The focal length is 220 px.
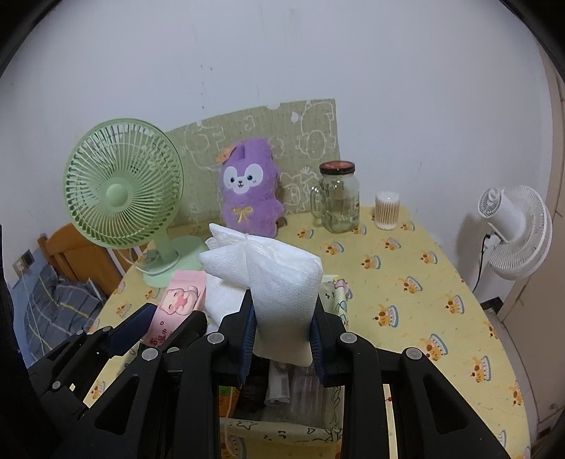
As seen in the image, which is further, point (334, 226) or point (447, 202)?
point (447, 202)

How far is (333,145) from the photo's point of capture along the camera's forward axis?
0.469 m

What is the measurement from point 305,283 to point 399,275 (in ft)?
0.989

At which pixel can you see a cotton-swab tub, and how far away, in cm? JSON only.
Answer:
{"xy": [387, 210], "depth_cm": 41.8}

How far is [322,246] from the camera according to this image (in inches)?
16.71

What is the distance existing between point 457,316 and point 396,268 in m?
0.140

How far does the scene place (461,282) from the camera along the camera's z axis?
10.58 inches

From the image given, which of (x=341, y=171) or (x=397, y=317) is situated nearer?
(x=397, y=317)

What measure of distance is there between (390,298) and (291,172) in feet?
1.194

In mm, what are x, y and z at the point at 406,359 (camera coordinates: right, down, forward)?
(47, 44, 63)

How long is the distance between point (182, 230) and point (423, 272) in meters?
0.596

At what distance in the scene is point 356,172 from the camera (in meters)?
0.499

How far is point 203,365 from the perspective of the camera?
62 millimetres

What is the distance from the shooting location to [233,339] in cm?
7.9

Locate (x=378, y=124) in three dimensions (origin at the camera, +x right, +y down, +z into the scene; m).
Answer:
(0.235, -0.281, 0.430)

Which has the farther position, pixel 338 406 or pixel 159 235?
pixel 159 235

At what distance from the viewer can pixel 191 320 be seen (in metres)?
0.126

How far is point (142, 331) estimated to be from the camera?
0.127 meters
